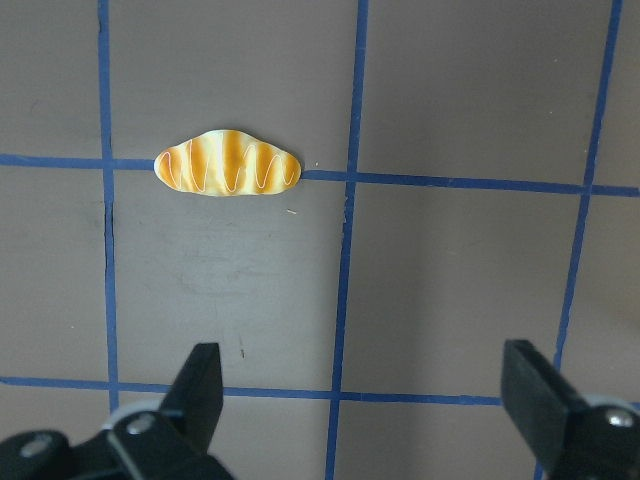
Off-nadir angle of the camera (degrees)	12
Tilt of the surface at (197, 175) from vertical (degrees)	84
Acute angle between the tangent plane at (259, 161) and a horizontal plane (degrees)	18
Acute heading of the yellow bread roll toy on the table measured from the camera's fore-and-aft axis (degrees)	89
